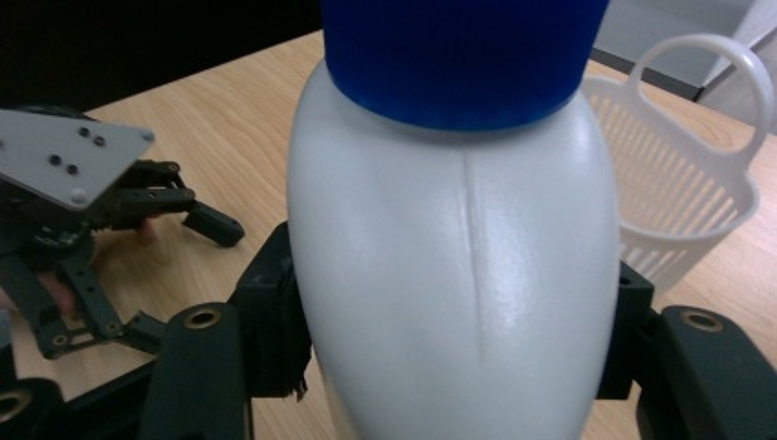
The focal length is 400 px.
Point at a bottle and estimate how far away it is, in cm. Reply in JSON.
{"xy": [455, 215], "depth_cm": 5.9}
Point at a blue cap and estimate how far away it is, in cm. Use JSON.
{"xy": [451, 65], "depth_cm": 5.6}
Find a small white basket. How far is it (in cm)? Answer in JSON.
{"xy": [686, 187], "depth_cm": 23.3}
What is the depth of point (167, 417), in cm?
4.9
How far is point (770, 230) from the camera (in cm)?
29.9
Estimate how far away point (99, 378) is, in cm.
23.9
